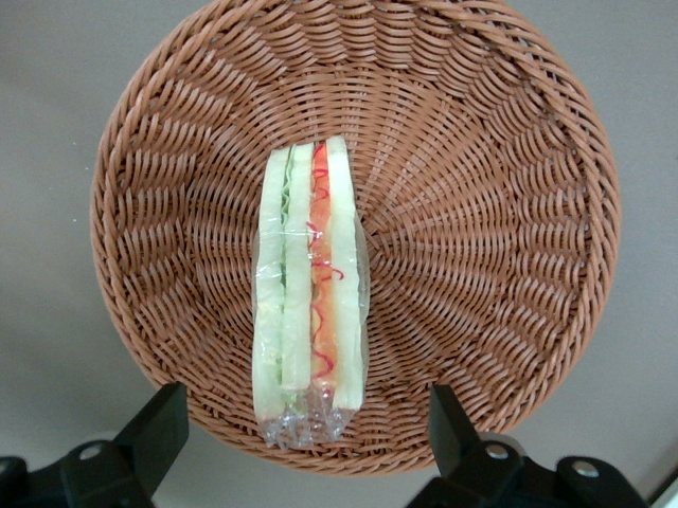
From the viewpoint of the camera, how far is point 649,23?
0.786 feet

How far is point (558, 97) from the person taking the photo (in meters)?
0.196

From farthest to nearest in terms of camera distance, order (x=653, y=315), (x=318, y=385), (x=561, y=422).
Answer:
(x=561, y=422) → (x=653, y=315) → (x=318, y=385)

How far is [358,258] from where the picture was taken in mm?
200

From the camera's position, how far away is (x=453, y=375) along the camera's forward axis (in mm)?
280

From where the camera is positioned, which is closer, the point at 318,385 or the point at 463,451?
the point at 463,451

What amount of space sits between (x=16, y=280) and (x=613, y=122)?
42.6 centimetres

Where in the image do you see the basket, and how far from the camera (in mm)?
(498,212), 256 mm

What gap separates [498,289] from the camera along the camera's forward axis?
27.2 cm

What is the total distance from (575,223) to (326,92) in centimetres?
16.2

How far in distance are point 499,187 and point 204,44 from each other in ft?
0.605

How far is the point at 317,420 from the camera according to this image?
17.3 cm

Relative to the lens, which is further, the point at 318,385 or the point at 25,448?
the point at 25,448

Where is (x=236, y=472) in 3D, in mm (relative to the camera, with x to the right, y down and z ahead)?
(-88, 178, 341)

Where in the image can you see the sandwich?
[309, 280]

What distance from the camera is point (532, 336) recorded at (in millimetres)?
250

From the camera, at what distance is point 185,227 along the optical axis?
0.274 meters

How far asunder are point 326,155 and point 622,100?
0.187 m

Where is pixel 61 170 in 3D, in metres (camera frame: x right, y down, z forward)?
(-0.192, -0.061, 0.279)
